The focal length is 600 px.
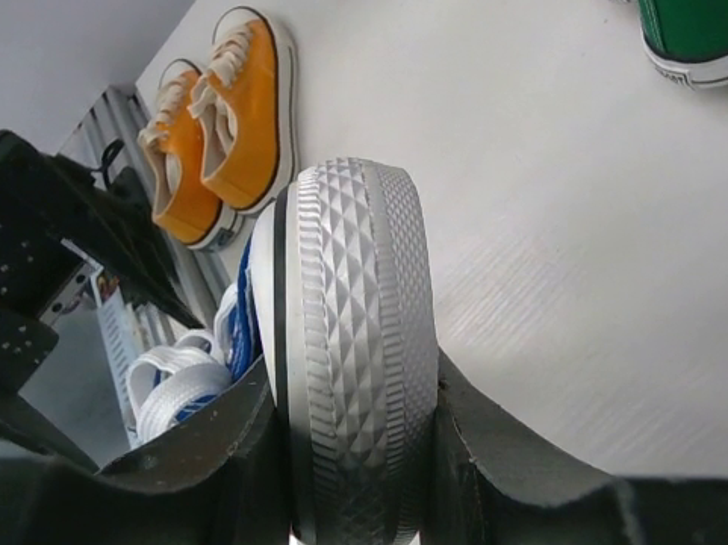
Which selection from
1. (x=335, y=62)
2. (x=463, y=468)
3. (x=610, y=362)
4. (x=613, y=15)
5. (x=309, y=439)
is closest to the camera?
(x=463, y=468)

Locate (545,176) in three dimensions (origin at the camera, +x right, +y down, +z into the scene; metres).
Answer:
(0.113, -0.060, 0.366)

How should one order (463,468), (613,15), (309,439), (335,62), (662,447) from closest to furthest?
(463,468), (309,439), (662,447), (613,15), (335,62)

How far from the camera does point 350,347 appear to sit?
0.097m

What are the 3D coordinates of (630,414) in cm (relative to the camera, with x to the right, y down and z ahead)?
(13.3, 7.1, 29.4)

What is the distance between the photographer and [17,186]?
0.271 meters

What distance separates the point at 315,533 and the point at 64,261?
261 mm

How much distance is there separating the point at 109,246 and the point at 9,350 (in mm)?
79

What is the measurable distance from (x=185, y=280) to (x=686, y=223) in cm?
42.8

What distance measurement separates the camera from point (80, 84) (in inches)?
32.70

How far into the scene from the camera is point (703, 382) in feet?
0.913

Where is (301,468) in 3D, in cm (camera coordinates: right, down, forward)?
(-1.0, 3.3, 10.1)

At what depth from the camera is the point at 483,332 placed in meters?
0.359

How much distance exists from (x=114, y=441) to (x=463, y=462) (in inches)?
21.87

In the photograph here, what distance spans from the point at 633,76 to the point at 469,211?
12.7 centimetres

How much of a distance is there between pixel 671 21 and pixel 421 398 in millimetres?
249

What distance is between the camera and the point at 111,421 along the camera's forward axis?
22.30 inches

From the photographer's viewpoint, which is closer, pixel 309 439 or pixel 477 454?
pixel 477 454

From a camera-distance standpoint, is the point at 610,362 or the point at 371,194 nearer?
the point at 371,194

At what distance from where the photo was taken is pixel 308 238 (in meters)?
0.103

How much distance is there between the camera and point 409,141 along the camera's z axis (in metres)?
0.447

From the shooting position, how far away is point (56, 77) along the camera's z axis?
813 millimetres
